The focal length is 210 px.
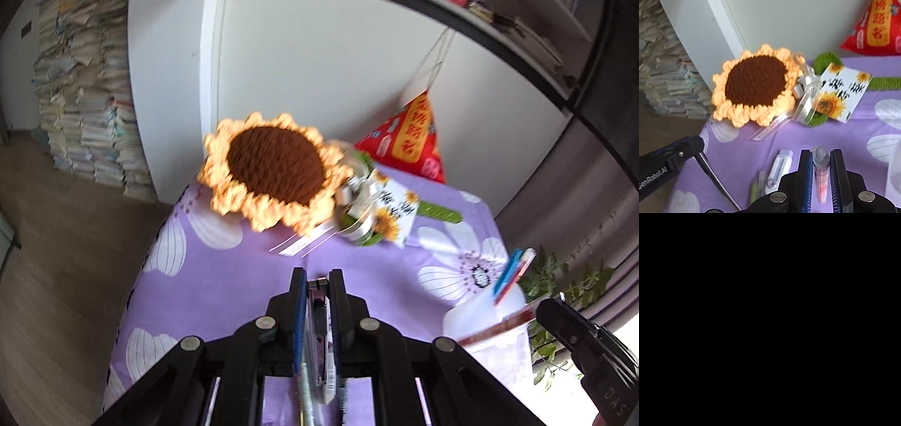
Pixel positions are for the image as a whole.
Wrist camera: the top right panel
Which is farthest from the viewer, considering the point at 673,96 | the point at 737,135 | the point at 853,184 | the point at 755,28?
the point at 673,96

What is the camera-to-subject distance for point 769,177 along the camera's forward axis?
1.001ft

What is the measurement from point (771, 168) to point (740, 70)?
204 millimetres

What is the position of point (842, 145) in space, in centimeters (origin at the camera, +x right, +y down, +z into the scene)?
(10.8, 6.0, 30.7)

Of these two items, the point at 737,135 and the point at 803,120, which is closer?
the point at 803,120

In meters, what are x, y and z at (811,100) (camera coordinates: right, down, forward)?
(0.067, -0.009, 0.334)

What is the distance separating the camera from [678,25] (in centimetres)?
72.8

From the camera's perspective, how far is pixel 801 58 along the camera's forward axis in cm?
39.1

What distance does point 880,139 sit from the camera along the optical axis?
28.5 cm

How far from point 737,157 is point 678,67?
0.890 m

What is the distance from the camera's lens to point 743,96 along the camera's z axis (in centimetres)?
38.8

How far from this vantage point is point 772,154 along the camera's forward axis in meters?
0.347

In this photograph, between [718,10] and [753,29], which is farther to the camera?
[753,29]

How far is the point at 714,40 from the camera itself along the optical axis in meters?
0.724

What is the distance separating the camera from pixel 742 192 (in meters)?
0.318

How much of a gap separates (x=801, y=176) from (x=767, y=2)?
63.5cm

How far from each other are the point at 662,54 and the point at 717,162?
92.1cm

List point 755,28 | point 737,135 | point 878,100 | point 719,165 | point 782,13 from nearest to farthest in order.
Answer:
point 878,100
point 719,165
point 737,135
point 782,13
point 755,28

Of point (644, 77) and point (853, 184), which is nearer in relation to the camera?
point (853, 184)

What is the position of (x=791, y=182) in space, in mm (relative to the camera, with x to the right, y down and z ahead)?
(9, 35, 92)

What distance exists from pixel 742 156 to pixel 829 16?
1.549 feet

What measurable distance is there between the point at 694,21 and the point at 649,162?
0.681 metres

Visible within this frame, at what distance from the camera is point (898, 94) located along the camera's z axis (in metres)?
0.323
